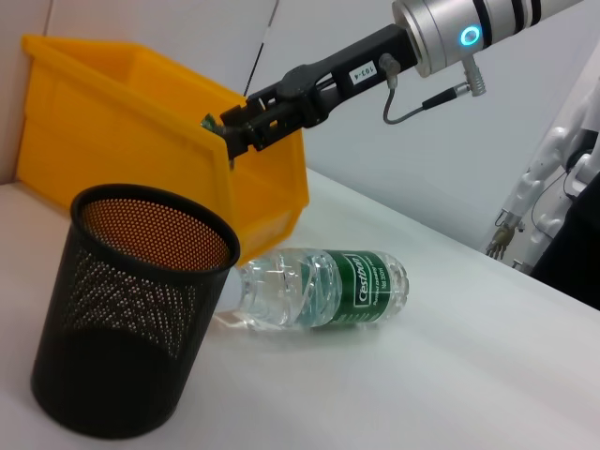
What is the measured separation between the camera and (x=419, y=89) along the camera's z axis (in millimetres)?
781

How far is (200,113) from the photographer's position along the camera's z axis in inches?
21.27

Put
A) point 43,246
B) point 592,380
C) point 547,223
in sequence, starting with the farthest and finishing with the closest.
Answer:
point 547,223 > point 592,380 > point 43,246

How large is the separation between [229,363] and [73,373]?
0.120 metres

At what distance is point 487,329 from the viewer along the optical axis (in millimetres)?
574

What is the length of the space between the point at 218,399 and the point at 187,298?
10.2cm

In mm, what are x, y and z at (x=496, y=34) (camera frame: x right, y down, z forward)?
(152, -146, 433)

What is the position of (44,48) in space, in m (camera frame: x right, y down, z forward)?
(-0.181, -0.130, 0.418)

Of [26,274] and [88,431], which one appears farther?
[26,274]

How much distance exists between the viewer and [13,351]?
316mm

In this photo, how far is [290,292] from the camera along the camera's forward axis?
41.0 centimetres

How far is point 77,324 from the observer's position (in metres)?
0.271

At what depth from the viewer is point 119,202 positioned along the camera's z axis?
0.313 meters

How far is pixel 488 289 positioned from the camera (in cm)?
67.5

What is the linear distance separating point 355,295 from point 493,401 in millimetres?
144

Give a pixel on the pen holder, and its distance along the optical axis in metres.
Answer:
(132, 320), 0.267 metres

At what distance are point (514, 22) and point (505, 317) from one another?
0.319 m

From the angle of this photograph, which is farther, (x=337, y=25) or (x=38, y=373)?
(x=337, y=25)
